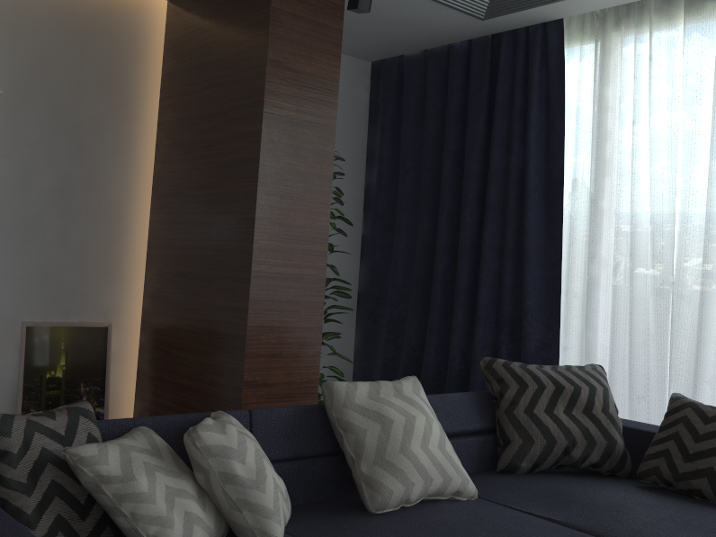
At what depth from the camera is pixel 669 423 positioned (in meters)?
3.19

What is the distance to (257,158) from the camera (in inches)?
145

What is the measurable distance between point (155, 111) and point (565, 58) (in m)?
2.37

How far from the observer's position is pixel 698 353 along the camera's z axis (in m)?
3.81

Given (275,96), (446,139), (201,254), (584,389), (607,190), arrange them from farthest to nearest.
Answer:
(446,139) > (607,190) > (201,254) > (275,96) > (584,389)

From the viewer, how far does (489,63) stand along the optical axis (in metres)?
4.76

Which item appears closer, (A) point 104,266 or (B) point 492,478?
(B) point 492,478

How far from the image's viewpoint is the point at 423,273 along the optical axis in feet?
16.7

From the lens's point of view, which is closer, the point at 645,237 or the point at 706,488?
the point at 706,488

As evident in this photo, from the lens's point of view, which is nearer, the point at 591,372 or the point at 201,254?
the point at 591,372

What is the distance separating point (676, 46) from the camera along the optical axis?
13.1ft

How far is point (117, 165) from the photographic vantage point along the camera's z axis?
4431 millimetres

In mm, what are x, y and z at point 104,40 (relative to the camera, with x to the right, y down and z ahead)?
(-1418, -1273, 4342)

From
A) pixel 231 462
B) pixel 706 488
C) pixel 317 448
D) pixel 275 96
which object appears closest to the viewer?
pixel 231 462

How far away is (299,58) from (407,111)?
1550 millimetres

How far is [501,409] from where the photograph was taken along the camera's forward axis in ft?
10.9

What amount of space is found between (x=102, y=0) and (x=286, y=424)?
113 inches

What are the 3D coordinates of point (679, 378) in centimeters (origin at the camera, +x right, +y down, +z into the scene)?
(156, 53, 394)

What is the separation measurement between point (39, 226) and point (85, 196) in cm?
30

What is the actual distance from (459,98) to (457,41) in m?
0.36

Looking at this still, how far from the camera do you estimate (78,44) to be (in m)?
4.25

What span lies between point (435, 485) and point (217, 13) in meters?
2.64

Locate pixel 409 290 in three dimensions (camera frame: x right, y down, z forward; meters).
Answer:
(0.33, 0.14, 5.19)
